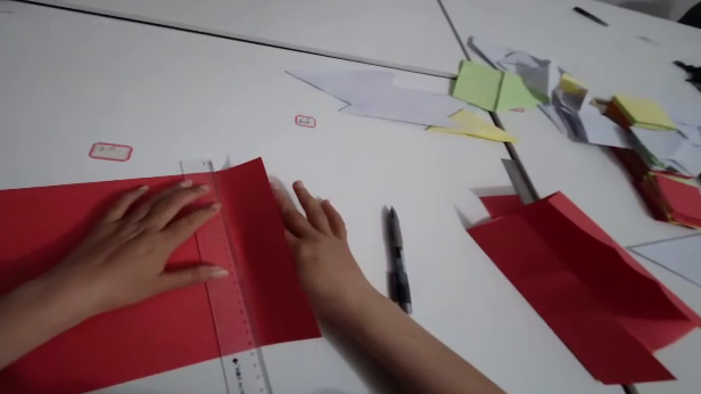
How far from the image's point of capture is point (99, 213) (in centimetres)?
27.9

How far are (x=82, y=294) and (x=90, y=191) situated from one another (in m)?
0.133

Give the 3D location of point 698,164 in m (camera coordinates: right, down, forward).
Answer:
(0.530, -0.077, 0.694)

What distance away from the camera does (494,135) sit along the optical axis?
58.3cm

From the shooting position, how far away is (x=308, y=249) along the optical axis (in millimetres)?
316

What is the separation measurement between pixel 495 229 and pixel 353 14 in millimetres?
508

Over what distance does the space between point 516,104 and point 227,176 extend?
52.9 cm

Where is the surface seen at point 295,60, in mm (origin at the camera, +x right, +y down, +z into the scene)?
(-78, -260, 484)

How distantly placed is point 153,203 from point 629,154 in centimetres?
77.0

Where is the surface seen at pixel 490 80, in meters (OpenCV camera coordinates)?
(0.233, -0.267, 0.654)

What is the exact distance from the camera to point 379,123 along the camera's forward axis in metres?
0.502

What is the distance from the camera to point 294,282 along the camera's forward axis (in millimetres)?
304

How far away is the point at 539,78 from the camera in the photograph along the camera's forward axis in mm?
696

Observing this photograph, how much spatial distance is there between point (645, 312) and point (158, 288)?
0.470 meters

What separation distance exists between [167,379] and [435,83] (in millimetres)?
603

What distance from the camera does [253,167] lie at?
34.6cm

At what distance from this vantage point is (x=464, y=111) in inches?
23.33

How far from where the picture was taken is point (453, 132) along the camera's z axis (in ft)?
1.814
